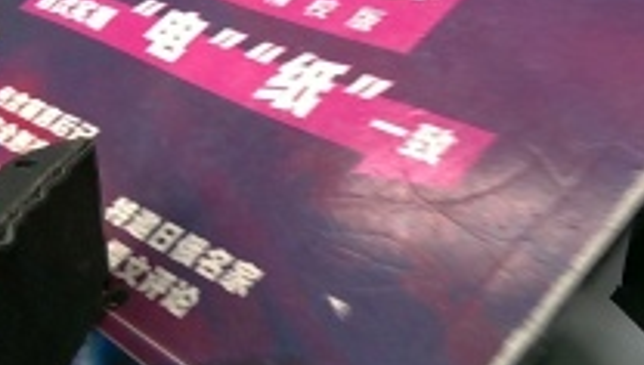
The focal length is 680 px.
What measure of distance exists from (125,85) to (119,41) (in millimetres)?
16

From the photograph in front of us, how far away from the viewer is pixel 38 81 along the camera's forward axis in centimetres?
12.9

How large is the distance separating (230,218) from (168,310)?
15 millimetres

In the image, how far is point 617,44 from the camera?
3.43 inches

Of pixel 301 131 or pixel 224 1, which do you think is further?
pixel 224 1

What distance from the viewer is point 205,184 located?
0.313ft

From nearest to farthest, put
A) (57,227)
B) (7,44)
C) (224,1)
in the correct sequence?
(57,227)
(224,1)
(7,44)

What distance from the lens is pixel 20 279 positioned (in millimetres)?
69

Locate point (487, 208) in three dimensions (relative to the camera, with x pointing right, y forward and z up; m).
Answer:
(0.020, 0.081, -0.003)

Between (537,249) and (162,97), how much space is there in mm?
64

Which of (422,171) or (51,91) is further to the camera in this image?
(51,91)

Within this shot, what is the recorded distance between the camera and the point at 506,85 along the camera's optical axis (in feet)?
0.293

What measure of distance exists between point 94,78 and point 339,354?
73 mm

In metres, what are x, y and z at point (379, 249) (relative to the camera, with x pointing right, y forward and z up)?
(0.007, 0.082, -0.008)

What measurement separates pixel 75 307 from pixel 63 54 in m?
0.068

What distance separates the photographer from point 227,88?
105mm

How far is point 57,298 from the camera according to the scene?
76 millimetres

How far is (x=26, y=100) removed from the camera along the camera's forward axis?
128mm

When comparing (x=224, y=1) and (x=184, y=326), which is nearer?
(x=184, y=326)

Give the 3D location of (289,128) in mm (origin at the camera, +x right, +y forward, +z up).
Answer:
(-5, 97, 8)

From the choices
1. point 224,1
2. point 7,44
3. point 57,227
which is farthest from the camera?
point 7,44

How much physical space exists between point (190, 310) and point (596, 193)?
51mm

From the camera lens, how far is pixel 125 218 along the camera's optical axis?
97mm
